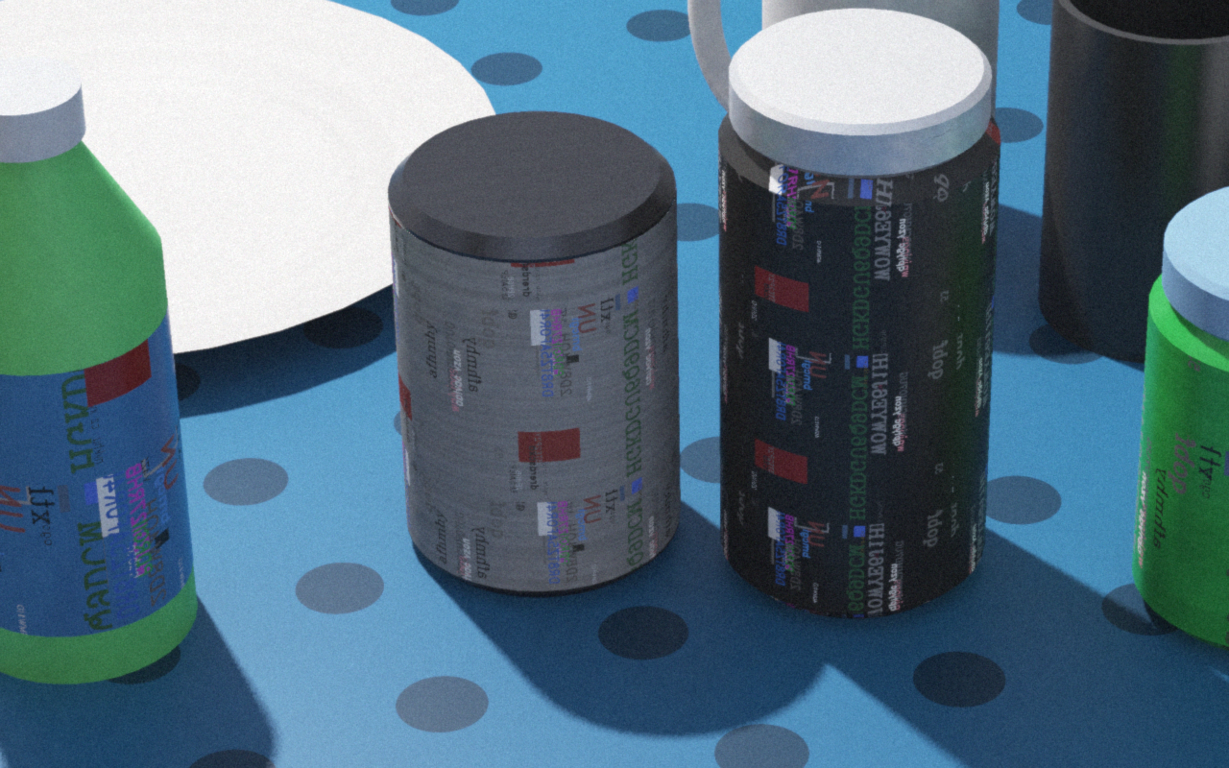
Question: Is distance camera to the can near column 538, row 350 smaller than 51 cm? Return a boolean.
Answer: False

Question: Tell me the distance between the camera and the jar near column 856, row 310.
Answer: 94 cm

Question: What is the distance between the camera and pixel column 712, row 406?
Answer: 108 cm

Question: How far does the camera sit from pixel column 1210, row 203?
Answer: 96 cm

Question: Tell me how far into the scene pixel column 174, row 530 sits, measured from the camera.
Answer: 98 cm

Question: Which is the far one, pixel column 122, row 204 or pixel column 354, row 351?
Answer: Pixel column 354, row 351

Question: What's the depth to pixel column 334, row 176?
Answer: 119 cm

